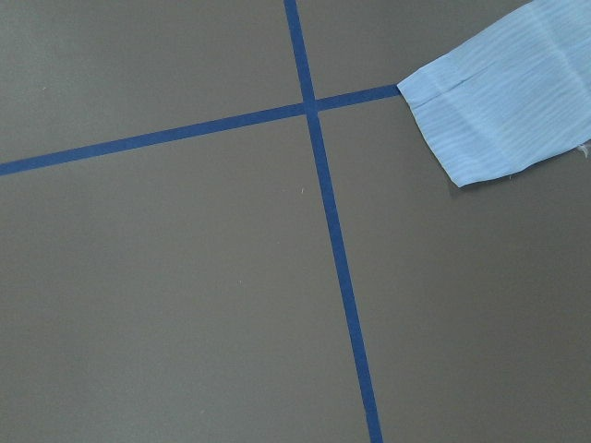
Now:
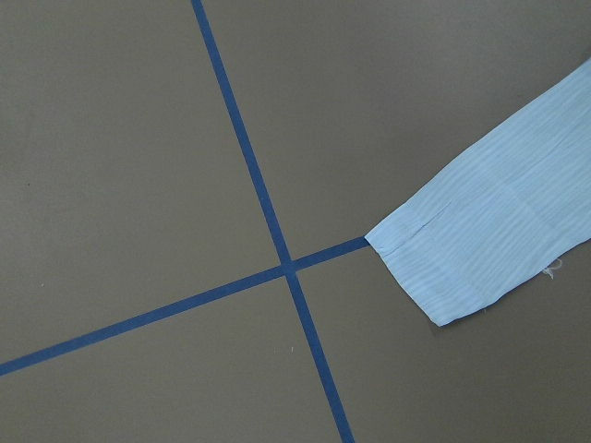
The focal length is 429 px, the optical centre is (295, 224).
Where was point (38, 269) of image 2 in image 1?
[41, 71]
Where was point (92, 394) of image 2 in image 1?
[89, 208]
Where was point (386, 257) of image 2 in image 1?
[416, 109]
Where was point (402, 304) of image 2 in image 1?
[424, 160]
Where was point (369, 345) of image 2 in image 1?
[383, 197]
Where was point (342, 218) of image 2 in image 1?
[376, 60]
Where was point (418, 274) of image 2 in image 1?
[447, 131]
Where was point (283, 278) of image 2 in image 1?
[304, 116]
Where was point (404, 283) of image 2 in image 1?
[431, 139]
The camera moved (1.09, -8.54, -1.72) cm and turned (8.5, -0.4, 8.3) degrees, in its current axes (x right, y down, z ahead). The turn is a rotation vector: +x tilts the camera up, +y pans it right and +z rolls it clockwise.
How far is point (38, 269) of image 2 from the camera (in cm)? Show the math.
Match in image 1: (41, 71)
Lens distortion: small
Without the rotation = (41, 71) rotated by (-8.5, 0.4, -8.3) degrees = (39, 176)
Shift in y = 176 − 269 = -93 px
Pixels from centre = 176 − 224 = -48 px
Depth = (focal length × move down − pixels from centre × move ahead) / shift = (429 × (-8.54) − (-48) × (-1.72)) / (-93) = (-3663.66 − 82.56) / (-93) = -3746.22 / (-93) = 40.3 cm
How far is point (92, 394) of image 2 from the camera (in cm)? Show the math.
Match in image 1: (89, 208)
Lens distortion: small
Without the rotation = (89, 208) rotated by (-8.5, 0.4, -8.3) degrees = (95, 302)
Shift in y = 302 − 394 = -92 px
Pixels from centre = 302 − 224 = 78 px
Depth = (focal length × move down − pixels from centre × move ahead) / shift = (429 × (-8.54) − 78 × (-1.72)) / (-92) = (-3663.66 − (-134.16)) / (-92) = -3529.5 / (-92) = 38.4 cm
